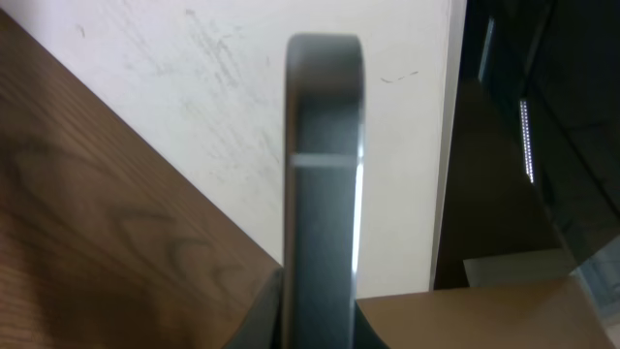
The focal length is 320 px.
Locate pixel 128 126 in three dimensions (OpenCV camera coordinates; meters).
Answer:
(-0.216, -0.057, 0.366)

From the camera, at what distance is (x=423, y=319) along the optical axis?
987 mm

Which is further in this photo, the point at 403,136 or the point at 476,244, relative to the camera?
the point at 476,244

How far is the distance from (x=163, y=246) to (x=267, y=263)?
1.137 feet

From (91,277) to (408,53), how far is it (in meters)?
0.367

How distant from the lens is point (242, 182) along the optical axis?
19.09 inches

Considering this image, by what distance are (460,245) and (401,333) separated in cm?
34.3

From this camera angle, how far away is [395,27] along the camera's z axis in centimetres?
28.4

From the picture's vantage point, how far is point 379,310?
1045mm

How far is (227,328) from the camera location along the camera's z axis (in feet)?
1.637

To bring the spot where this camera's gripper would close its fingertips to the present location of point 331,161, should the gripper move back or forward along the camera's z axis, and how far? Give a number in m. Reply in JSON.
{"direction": "back", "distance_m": 0.046}

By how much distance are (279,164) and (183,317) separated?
0.237 m

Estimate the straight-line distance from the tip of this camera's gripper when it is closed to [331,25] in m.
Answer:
0.250

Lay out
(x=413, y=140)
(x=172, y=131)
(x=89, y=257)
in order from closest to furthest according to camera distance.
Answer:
(x=89, y=257) < (x=172, y=131) < (x=413, y=140)

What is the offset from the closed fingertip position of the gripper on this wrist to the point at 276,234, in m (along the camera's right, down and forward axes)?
(-0.073, 0.087, 0.549)

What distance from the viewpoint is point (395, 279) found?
0.930 metres

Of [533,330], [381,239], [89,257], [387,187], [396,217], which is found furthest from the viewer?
[533,330]

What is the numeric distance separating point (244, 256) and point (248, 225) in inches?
2.37

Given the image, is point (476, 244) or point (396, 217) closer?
point (396, 217)

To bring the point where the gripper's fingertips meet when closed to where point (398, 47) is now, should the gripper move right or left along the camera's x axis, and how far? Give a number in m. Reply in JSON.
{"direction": "right", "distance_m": 0.083}

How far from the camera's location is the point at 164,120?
0.370 m

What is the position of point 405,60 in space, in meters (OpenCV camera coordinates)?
(0.092, -0.114, 0.313)

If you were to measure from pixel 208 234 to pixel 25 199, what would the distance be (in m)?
0.268

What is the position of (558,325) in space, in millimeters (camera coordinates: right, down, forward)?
(685, 419, 869)

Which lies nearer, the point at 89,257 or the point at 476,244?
the point at 89,257

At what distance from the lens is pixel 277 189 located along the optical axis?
0.505 meters

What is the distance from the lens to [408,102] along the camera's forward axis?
35.9 cm
